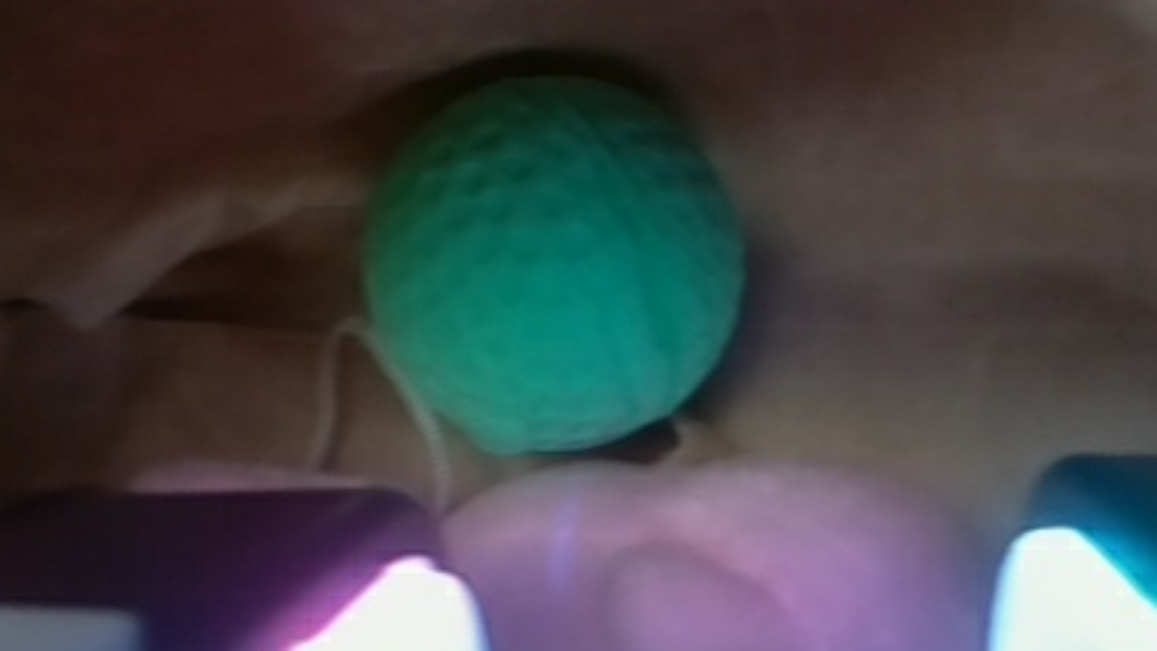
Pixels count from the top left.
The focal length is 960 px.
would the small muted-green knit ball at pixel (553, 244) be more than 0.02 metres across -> Yes
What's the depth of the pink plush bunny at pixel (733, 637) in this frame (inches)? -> 3.4 inches
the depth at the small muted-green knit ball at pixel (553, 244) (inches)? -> 3.9 inches
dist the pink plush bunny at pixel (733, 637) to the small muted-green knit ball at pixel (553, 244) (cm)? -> 4.2 centimetres
